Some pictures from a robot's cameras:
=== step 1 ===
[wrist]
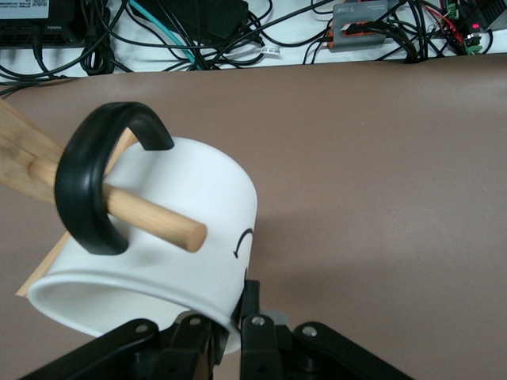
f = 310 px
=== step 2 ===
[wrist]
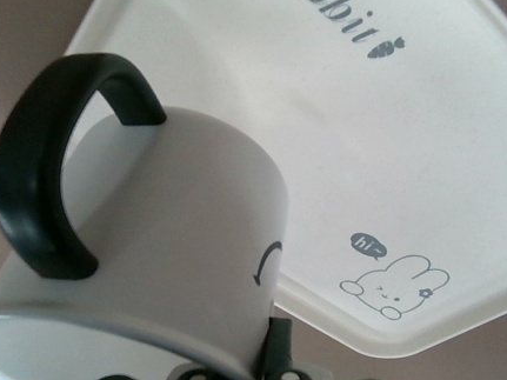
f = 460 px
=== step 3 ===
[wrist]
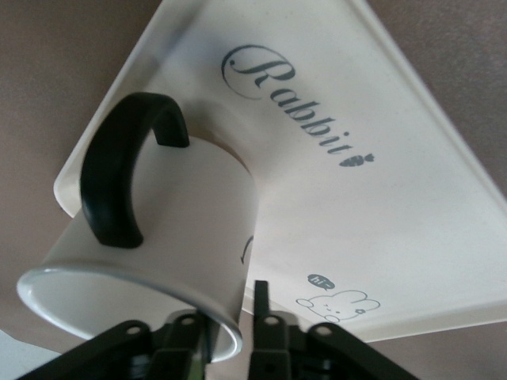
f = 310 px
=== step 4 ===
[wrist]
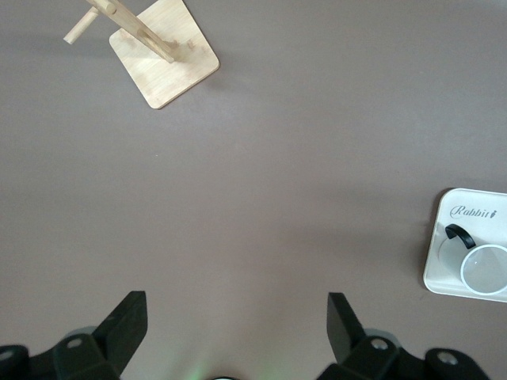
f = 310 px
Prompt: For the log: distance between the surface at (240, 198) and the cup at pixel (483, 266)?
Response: 18.7 inches

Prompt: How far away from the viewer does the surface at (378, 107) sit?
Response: 23.0 inches

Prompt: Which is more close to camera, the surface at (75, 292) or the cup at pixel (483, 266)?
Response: the cup at pixel (483, 266)

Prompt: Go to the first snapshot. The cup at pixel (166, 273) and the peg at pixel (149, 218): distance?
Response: 0.9 inches

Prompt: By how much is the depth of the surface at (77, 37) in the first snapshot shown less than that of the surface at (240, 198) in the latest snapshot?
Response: 6.1 inches

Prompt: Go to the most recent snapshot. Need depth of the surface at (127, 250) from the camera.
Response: 26.0 inches

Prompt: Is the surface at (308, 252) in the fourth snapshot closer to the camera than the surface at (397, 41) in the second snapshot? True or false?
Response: false

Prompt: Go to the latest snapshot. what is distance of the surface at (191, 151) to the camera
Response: 24.4 inches

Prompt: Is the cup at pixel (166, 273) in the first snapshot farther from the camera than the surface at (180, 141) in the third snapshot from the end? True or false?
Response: false

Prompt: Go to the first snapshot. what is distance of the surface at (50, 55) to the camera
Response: 19.0 inches

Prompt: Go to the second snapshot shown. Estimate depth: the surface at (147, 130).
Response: 5.7 inches

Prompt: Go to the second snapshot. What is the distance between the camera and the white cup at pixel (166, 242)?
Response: 4.7 inches

